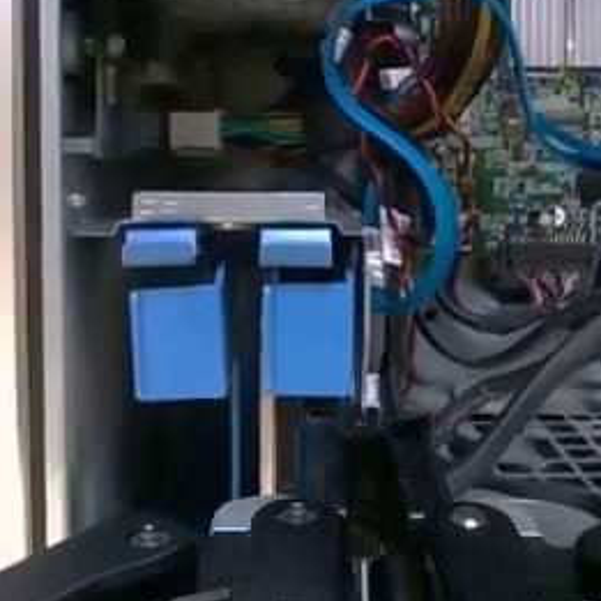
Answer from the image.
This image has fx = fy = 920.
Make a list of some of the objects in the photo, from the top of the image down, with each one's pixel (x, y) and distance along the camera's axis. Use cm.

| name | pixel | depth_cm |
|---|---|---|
| blue plastic latch | [143, 247] | 20.4 |
| blue plastic latch | [307, 321] | 20.9 |
| black cable | [500, 321] | 34.2 |
| blue plastic latch | [178, 332] | 21.0 |
| black cable | [512, 353] | 34.4 |
| black cable | [390, 369] | 28.2 |
| black cable | [489, 388] | 35.4 |

